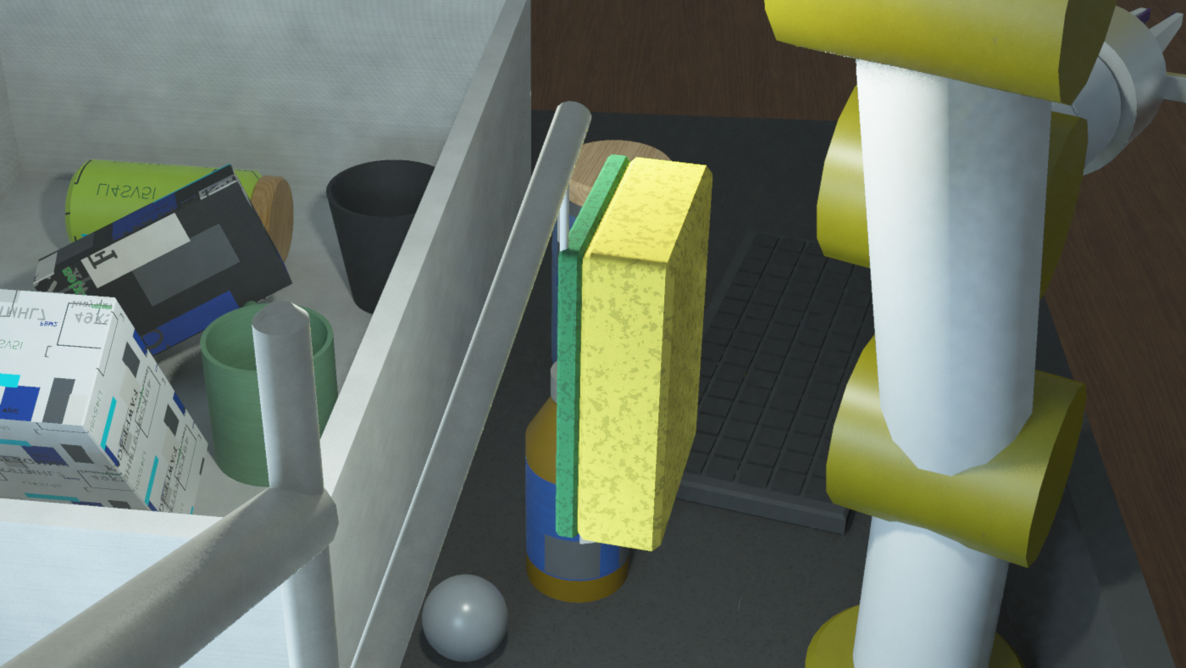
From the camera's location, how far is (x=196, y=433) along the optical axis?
2.923 ft

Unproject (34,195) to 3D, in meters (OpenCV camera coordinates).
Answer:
(-0.415, -0.103, 1.228)

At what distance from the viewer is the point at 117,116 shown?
3.986ft

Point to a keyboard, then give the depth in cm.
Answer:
(776, 380), 102.0 cm

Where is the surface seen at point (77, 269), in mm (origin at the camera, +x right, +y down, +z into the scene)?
(-301, -37, 967)

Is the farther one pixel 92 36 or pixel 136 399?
pixel 92 36

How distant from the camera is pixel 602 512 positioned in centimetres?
44.9

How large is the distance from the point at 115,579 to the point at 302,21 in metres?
0.591

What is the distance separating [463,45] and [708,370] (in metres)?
0.306

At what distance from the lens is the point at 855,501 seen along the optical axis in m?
0.705

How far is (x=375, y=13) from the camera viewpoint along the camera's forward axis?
1149 mm

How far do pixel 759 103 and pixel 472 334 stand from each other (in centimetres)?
204.0

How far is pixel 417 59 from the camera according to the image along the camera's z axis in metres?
1.164

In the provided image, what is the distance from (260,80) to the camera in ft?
3.891

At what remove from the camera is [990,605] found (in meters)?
0.730

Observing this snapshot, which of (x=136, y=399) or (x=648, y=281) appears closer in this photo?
(x=648, y=281)

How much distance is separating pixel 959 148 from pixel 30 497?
20.56 inches

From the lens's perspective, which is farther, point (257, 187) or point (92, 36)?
point (92, 36)

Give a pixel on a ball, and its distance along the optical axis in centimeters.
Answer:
[465,618], 80.3 centimeters
